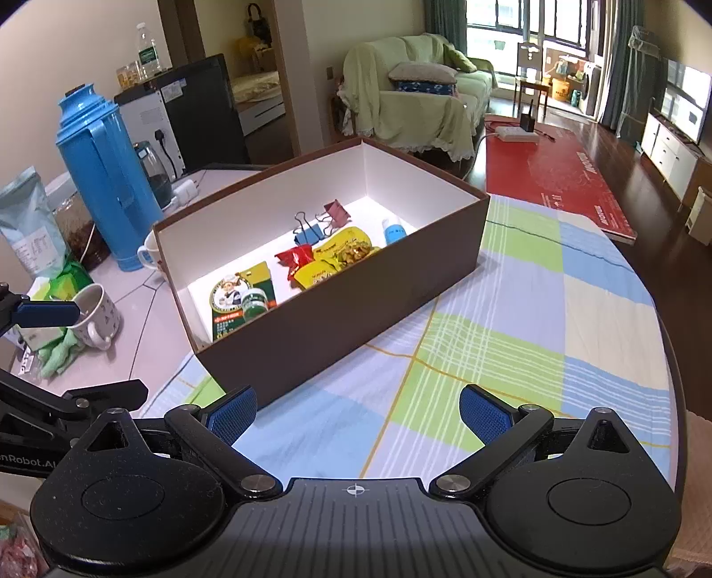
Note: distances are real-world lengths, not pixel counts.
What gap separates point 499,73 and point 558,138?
12.262ft

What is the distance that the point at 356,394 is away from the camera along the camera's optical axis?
1.078 ft

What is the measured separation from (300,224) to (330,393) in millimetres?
289

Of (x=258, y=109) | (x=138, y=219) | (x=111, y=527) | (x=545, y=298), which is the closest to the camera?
(x=111, y=527)

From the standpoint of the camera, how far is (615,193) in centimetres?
195.3

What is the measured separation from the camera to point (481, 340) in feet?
1.167

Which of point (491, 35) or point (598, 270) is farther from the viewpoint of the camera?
point (491, 35)

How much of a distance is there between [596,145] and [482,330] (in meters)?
3.802

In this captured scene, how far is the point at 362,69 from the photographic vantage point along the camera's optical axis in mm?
1693

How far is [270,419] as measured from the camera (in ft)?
1.038

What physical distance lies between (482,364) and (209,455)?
1.054 ft

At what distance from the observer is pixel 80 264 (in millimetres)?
489

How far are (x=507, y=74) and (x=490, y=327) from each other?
4809 mm

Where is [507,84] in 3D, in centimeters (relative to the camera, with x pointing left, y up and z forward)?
(-205.2, 303.1, 342.6)

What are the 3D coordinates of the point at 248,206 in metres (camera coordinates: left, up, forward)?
(0.153, 0.143, 0.439)

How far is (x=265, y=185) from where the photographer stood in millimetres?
435

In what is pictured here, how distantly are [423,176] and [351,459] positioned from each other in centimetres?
35.7

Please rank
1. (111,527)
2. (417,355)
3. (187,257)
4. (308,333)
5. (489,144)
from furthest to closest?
(489,144) → (187,257) → (417,355) → (308,333) → (111,527)

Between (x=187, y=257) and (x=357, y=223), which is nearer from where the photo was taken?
(x=187, y=257)

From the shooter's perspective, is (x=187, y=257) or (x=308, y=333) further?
(x=187, y=257)

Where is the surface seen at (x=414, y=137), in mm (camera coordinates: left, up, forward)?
(-366, 1071, 1888)

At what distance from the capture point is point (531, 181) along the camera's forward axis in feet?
2.481

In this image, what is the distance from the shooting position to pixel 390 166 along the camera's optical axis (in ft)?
1.519
